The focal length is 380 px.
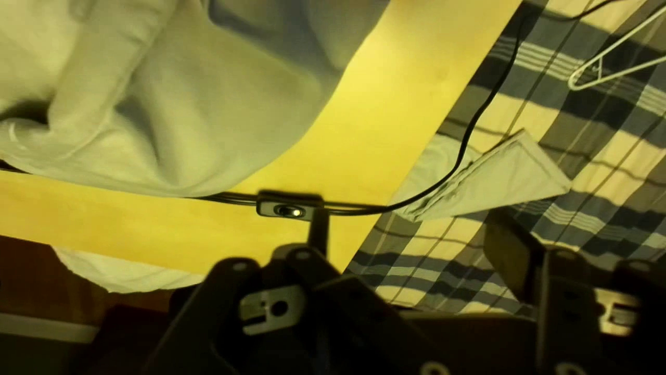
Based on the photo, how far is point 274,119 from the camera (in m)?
0.230

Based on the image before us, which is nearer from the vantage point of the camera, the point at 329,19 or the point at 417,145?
the point at 329,19

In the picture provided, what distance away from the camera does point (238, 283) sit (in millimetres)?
106

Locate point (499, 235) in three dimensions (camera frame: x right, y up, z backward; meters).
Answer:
(0.064, -0.018, -0.150)

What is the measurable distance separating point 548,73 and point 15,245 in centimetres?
222.8

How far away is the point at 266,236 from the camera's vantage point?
383mm

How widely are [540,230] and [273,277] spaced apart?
108.6 centimetres

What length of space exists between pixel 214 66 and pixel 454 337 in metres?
0.175

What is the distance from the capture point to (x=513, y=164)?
0.873 m

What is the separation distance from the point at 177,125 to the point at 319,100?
8.4 centimetres

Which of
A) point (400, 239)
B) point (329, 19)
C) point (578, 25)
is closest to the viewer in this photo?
point (329, 19)

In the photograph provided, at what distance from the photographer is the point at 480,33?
263 mm

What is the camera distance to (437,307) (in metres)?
1.249

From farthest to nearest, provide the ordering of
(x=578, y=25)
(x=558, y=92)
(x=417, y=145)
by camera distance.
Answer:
1. (x=558, y=92)
2. (x=578, y=25)
3. (x=417, y=145)

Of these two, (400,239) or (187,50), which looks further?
(400,239)

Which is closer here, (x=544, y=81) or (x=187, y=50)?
(x=187, y=50)

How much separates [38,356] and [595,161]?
262.0 cm

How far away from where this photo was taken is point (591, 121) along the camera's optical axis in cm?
82.2

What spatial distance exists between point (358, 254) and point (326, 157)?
77.5 centimetres

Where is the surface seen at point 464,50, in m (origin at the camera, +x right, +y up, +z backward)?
(0.091, 0.098, -0.270)

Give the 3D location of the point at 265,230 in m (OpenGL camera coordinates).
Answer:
(-0.070, -0.042, -0.379)

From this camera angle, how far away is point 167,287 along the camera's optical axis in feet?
3.233

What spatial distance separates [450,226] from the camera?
3.294 feet
